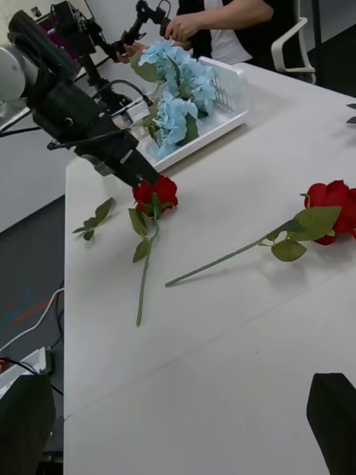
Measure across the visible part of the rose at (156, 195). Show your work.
Real span ≈ 8.6 cm
Edge pixels: (136, 201), (177, 189)
Span in the image = √((177 - 136)² + (201 - 189)²) = 43 px
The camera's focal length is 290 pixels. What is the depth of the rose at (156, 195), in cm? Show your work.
Depth = focal length × real span / span in the image = 290 × 8.6 / 43 = 58.0 cm
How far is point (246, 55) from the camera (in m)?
1.200
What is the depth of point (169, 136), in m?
0.700
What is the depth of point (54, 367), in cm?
145.4
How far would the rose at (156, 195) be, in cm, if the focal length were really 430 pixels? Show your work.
Depth = focal length × real span / span in the image = 430 × 8.6 / 43 = 86.0 cm
